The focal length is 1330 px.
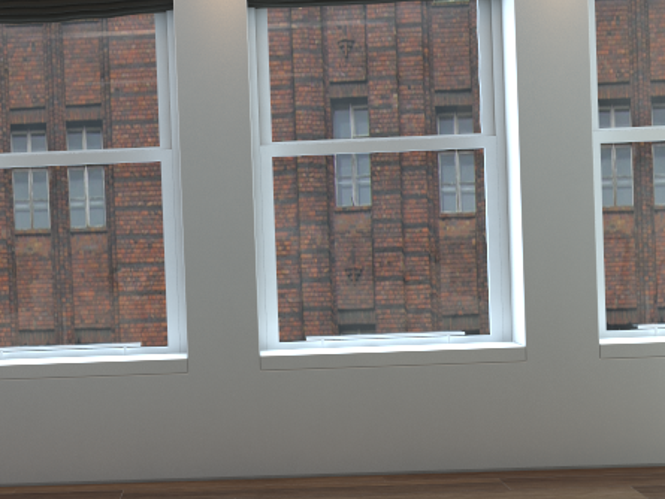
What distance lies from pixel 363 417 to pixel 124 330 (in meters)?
1.45

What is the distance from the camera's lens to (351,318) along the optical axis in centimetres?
765

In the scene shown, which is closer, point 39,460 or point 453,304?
point 39,460

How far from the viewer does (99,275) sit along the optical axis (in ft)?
24.7

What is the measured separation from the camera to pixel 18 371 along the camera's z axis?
717cm

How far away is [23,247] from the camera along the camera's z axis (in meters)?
7.49

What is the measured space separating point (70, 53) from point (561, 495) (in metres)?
3.60

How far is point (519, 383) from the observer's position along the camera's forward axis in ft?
24.3

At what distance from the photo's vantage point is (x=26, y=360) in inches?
289

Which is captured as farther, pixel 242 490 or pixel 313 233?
pixel 313 233

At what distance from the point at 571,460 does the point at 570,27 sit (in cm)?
235

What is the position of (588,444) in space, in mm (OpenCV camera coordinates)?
(1376, 1062, 7437)

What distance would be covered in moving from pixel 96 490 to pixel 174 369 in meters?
0.78

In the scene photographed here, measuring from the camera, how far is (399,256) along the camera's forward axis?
7663 millimetres

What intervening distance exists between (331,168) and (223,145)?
0.71 m

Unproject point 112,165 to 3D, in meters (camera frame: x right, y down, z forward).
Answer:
(-1.26, -0.48, 7.52)

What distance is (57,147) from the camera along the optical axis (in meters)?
7.52

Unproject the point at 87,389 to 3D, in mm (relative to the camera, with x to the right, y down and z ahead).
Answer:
(-1348, 772, 7206)

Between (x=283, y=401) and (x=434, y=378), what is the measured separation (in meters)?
0.83

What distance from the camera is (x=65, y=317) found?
752 centimetres
